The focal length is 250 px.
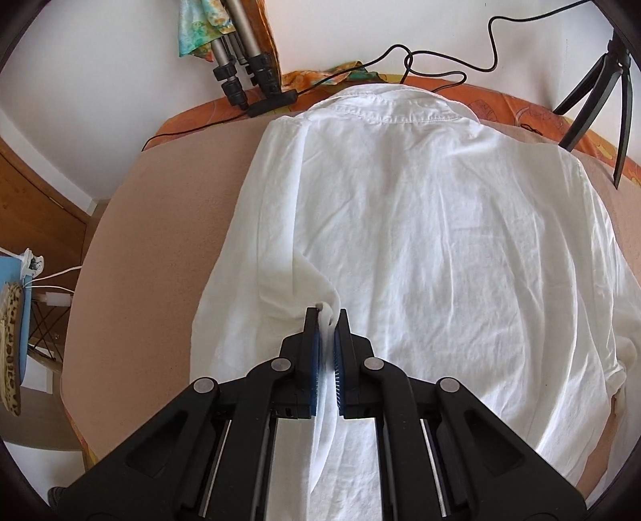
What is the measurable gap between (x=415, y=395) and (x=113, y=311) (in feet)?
0.90

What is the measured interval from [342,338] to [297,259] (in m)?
0.06

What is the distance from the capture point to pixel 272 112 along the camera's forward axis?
256 millimetres

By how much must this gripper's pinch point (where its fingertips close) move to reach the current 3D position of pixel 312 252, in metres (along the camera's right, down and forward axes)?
(-0.005, -0.037, 0.014)

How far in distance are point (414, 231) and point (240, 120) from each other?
25.2 cm

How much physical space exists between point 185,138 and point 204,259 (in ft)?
0.77

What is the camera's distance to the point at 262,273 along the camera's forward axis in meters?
0.13

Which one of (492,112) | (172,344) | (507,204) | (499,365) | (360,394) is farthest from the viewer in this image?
(492,112)

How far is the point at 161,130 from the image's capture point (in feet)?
1.20

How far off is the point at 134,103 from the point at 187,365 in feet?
1.81

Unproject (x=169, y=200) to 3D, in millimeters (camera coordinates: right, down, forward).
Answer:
(-164, -58, 230)

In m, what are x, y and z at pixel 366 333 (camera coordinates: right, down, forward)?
(0.023, 0.039, 0.115)

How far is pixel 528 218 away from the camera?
0.402 ft

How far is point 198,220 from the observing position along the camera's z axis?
0.659ft

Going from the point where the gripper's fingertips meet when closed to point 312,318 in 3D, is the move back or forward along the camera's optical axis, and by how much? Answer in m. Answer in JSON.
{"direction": "back", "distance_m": 0.026}

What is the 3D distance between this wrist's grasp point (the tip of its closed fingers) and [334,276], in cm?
2.6

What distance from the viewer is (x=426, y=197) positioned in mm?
144

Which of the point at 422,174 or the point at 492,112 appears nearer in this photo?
the point at 422,174

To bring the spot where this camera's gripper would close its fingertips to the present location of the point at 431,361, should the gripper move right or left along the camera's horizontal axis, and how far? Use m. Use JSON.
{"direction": "right", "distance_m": 0.054}

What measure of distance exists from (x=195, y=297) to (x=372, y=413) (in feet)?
0.49

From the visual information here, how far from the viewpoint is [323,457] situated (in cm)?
8.9

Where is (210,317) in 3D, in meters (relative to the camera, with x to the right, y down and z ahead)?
(-0.064, 0.037, 0.131)

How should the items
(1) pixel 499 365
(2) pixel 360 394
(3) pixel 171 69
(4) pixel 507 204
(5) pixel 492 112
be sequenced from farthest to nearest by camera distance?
1. (3) pixel 171 69
2. (5) pixel 492 112
3. (4) pixel 507 204
4. (1) pixel 499 365
5. (2) pixel 360 394

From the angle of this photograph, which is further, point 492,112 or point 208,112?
point 208,112

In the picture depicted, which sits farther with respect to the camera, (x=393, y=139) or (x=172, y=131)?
(x=172, y=131)

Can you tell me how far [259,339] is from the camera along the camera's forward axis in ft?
0.39

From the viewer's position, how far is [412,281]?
0.12 metres
